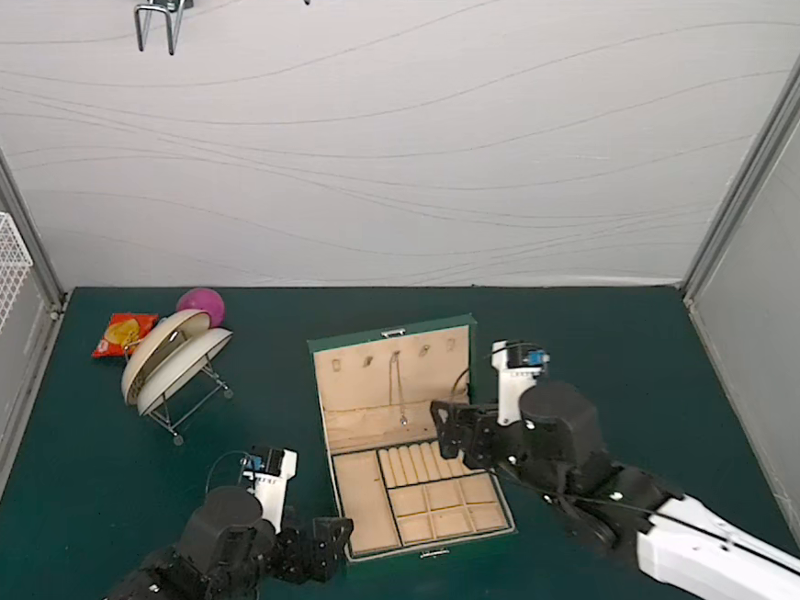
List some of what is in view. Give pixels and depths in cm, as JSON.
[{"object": "wire plate rack", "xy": [208, 381], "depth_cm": 107.8}, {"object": "red snack packet", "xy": [123, 332], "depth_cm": 114.8}, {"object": "cream plate front", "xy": [205, 350], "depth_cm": 91.6}, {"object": "pink ball", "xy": [206, 300], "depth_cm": 114.5}]
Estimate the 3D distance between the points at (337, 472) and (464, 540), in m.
0.195
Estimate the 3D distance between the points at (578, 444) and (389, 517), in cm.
36.2
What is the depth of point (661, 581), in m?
0.571
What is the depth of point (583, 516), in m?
0.604
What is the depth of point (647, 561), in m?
0.565
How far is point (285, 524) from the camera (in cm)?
73.0
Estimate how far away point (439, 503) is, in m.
0.916
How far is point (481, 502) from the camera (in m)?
0.920
